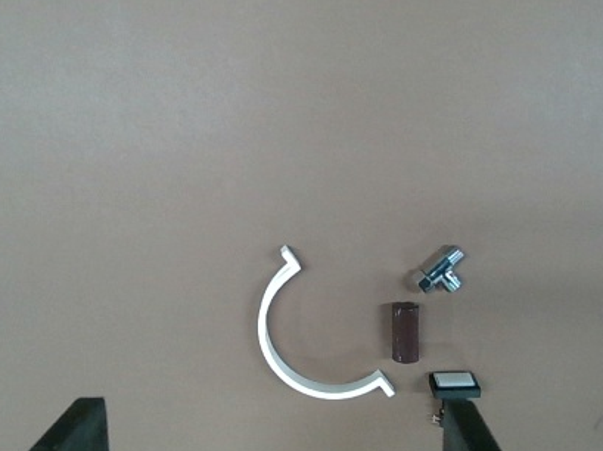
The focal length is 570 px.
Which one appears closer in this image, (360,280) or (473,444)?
(473,444)

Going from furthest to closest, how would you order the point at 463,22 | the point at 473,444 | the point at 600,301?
the point at 600,301, the point at 463,22, the point at 473,444

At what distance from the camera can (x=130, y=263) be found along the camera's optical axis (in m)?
0.625

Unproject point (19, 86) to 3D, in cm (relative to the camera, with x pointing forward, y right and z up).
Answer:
(60.0, -29.6, 14.7)

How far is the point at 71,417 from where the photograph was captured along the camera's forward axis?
0.459 ft

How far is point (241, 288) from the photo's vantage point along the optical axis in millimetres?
628

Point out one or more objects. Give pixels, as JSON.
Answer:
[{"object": "half-ring", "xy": [282, 367]}]

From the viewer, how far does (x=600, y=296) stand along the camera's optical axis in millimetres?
626

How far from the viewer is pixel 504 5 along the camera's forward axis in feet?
1.917

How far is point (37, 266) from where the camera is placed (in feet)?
2.057

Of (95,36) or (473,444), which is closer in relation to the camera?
(473,444)

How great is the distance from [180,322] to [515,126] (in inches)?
16.52

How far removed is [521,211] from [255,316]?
31.1cm

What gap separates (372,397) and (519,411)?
16.9cm

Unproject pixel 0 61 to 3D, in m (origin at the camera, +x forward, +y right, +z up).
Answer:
(0.597, -0.315, 0.172)

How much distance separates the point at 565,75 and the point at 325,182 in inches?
10.92

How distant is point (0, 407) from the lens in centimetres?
65.0

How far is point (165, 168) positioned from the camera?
0.611 m
